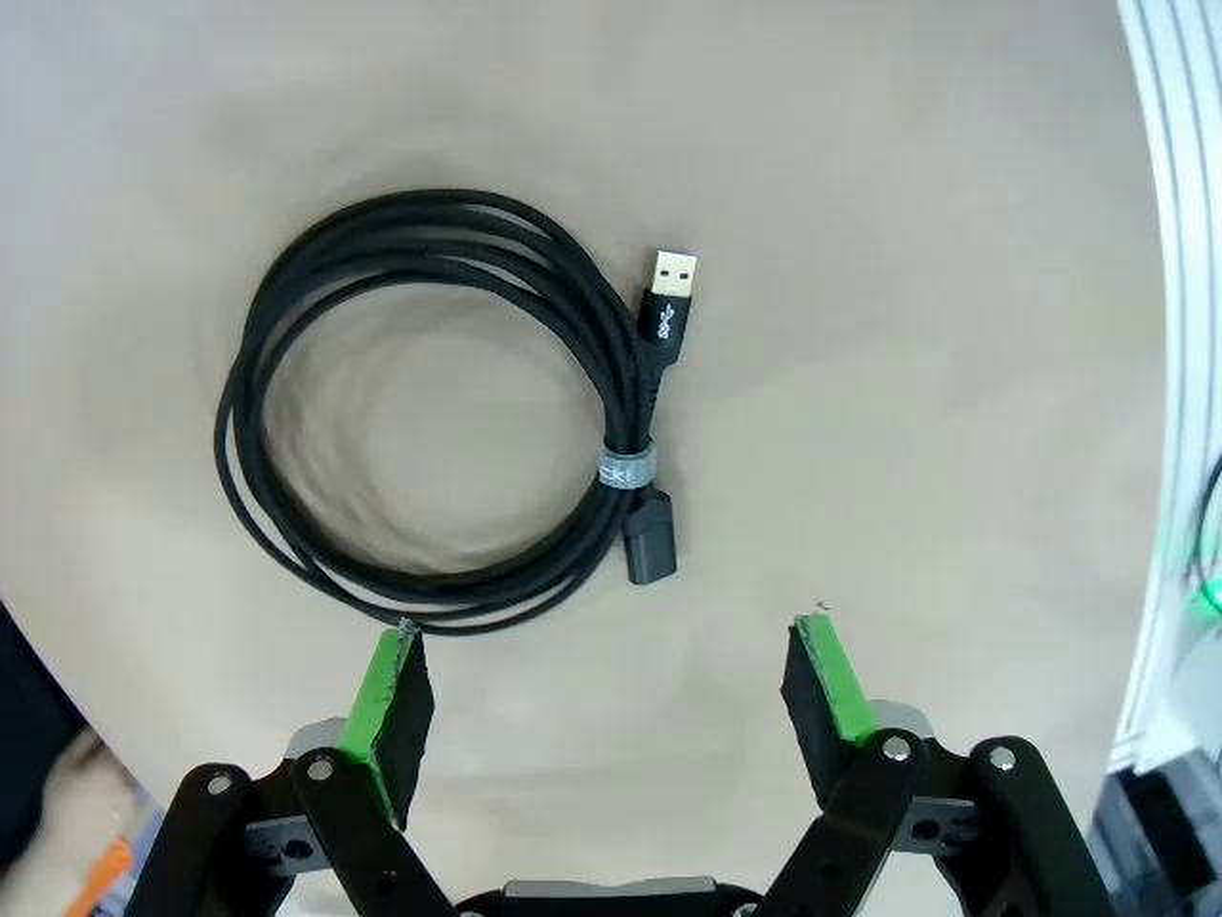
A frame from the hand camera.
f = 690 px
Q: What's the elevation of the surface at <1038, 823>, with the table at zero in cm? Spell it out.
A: sixteen centimetres
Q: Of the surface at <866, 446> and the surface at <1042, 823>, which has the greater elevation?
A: the surface at <1042, 823>
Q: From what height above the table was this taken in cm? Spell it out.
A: twenty-one centimetres
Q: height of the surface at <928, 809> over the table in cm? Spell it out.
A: fifteen centimetres
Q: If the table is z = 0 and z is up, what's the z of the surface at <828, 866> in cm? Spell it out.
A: sixteen centimetres
